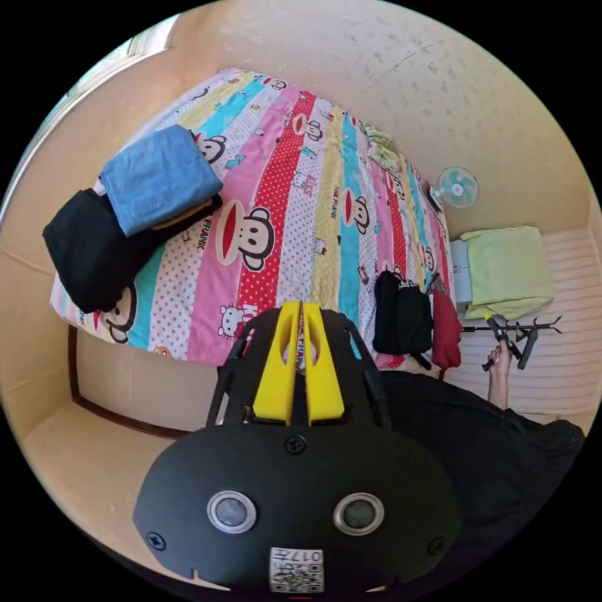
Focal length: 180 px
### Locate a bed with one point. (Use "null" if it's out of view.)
[295, 207]

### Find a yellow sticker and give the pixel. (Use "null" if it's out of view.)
null

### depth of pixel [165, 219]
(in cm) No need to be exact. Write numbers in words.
Thirty-one centimetres

